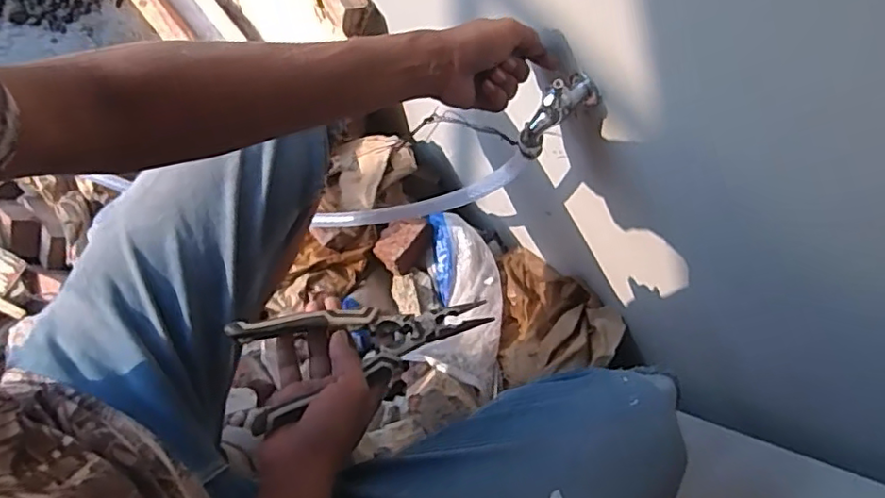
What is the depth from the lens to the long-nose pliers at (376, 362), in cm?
49.3
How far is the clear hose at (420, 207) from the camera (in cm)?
71.6
